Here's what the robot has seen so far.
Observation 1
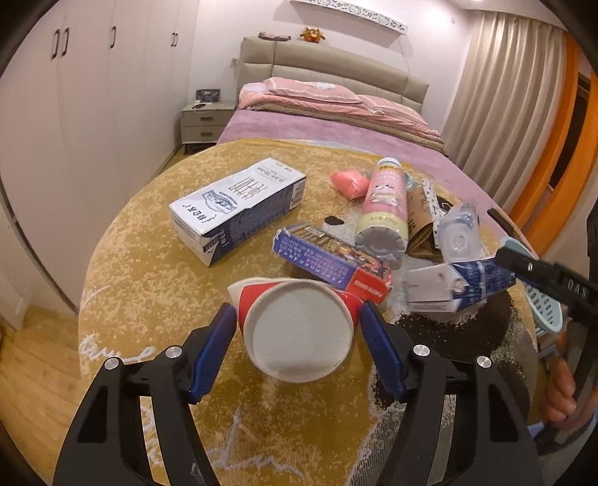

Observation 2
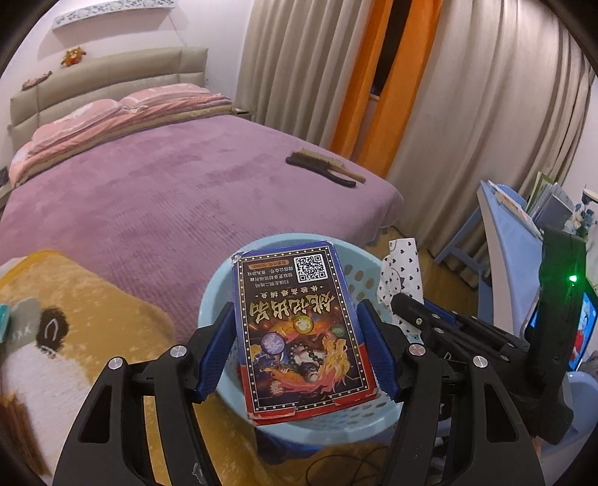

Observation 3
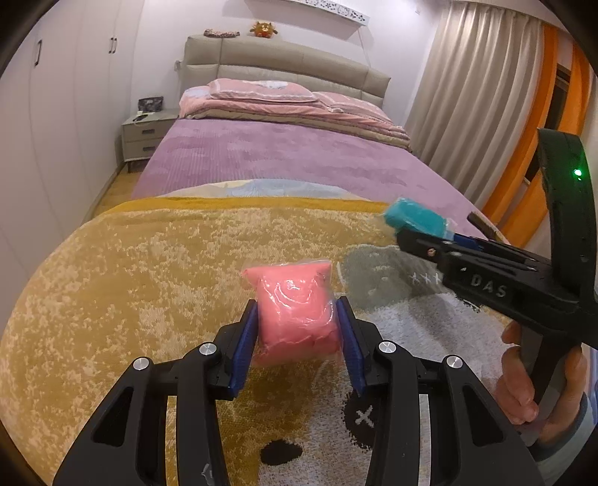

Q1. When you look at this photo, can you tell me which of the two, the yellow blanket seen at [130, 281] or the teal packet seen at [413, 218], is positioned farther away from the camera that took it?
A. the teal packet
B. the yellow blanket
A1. A

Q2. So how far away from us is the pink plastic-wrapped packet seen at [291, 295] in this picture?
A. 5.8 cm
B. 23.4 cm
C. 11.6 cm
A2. C

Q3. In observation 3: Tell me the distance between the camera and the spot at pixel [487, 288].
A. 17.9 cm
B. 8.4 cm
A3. B

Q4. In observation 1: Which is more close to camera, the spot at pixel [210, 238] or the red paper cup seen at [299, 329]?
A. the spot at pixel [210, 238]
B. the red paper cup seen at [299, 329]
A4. B

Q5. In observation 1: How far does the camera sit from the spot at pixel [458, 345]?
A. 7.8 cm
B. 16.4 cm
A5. B

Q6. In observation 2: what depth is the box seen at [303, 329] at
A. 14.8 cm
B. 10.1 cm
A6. B

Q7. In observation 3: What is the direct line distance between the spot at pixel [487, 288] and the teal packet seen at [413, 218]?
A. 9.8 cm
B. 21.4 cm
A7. A

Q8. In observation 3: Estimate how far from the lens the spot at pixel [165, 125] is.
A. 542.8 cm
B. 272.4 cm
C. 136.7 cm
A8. C

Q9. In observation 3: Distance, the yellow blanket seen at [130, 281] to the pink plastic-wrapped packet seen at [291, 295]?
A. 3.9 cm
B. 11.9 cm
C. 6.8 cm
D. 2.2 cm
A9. B

